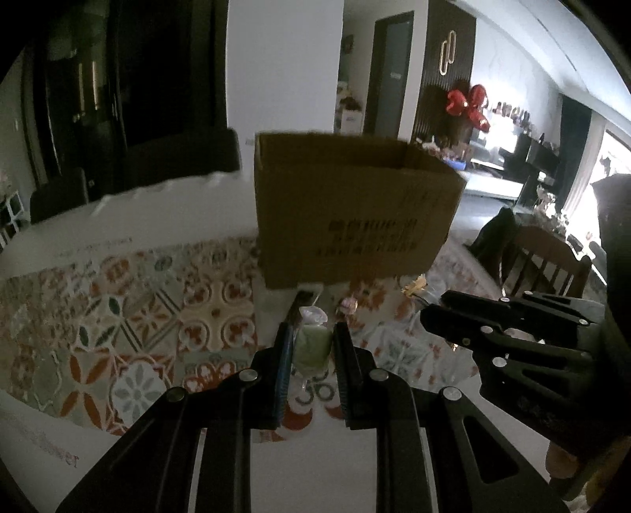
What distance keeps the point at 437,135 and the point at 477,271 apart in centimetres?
248.4

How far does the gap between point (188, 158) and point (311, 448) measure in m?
0.69

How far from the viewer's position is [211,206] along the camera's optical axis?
0.43 metres

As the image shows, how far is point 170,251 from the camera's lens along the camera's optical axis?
1.094 ft

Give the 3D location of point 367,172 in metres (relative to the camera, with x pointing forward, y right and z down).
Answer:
(0.201, 0.049, -0.085)

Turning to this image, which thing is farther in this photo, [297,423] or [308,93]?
[308,93]

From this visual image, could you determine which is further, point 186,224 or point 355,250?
point 186,224

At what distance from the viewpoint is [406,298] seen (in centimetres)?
29.3

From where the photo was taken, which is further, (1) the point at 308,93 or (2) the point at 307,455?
(1) the point at 308,93

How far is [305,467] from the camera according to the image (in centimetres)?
15.2

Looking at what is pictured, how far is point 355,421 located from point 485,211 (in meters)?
3.05

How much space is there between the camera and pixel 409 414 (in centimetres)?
6.1

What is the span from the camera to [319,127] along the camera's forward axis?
1214 mm

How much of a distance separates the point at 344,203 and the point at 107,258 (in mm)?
404

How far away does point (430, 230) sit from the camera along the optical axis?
265 mm

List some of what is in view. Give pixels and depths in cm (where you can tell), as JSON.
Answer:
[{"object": "pale green wrapped candy", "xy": [313, 347], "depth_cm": 11.5}, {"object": "dark chair", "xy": [177, 157], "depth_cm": 54.3}, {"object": "long dark snack bar", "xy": [296, 306]}, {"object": "patterned tile cloth", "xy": [130, 315], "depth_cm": 24.2}, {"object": "open cardboard box", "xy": [350, 208], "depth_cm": 22.6}, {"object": "wooden chair", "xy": [544, 257]}]

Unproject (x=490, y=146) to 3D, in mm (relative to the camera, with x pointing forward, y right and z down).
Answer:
(2159, 2235, -1529)

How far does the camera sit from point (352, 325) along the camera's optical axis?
261mm
